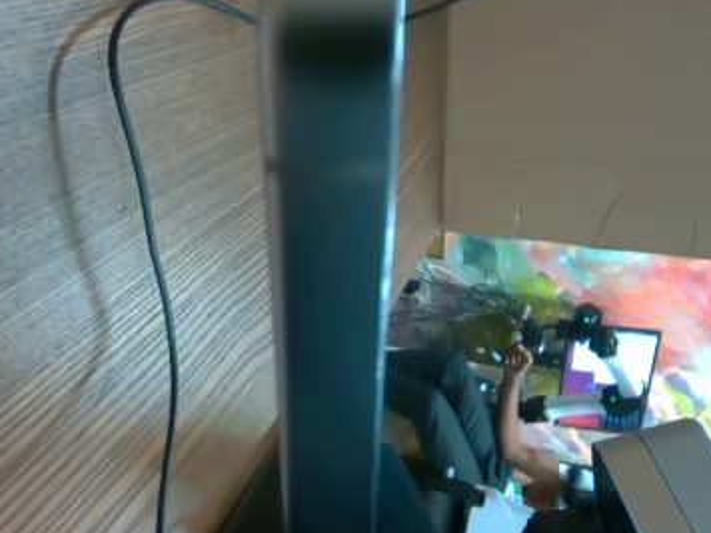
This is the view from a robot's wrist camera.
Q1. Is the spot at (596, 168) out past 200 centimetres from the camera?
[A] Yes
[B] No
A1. B

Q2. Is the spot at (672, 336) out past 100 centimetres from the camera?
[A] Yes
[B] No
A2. A

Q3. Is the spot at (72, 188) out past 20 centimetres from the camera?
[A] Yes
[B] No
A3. A

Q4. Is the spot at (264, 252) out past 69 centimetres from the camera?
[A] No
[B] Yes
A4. A

